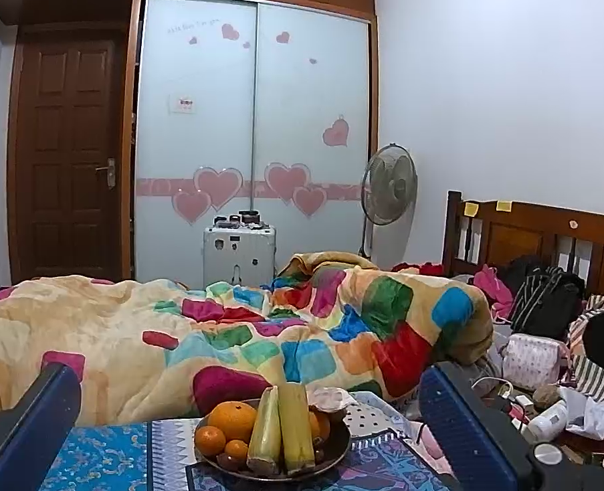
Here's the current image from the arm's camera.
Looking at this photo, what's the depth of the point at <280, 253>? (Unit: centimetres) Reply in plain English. Along the camera's viewing axis, the point at <280, 253> is 246.3 centimetres out.
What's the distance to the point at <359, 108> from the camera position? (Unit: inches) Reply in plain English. The point at <359, 108> has a depth from the camera of 99.8 inches.
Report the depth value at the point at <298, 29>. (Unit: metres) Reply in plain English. Along the camera's viewing axis, the point at <298, 29> is 2.313 metres out.
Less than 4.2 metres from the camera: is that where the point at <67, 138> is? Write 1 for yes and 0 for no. 1
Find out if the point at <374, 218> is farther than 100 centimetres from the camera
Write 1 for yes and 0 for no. 1
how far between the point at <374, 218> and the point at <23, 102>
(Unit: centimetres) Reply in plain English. The actual distance between the point at <374, 218> and the point at <23, 102> is close to 246.8 centimetres.
